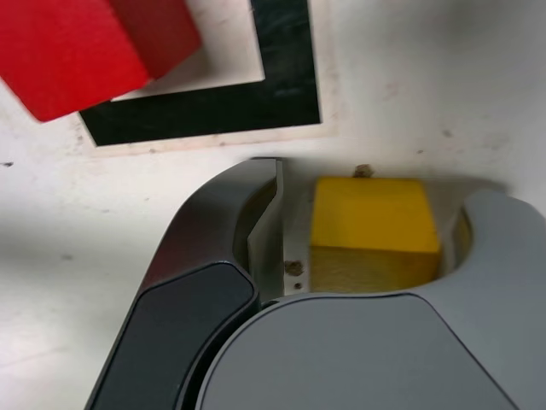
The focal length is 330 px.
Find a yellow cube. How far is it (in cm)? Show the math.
Pixel: (374, 239)
Endpoints: (311, 235), (436, 235)
Apparent size = 436 − 311 = 125 px
Real size ≈ 3.9 cm
Depth = focal length × real size / apparent size = 330 × 3.9 / 125 = 10.3 cm
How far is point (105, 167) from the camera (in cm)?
15.1
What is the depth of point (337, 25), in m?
0.101
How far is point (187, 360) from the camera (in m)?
0.059
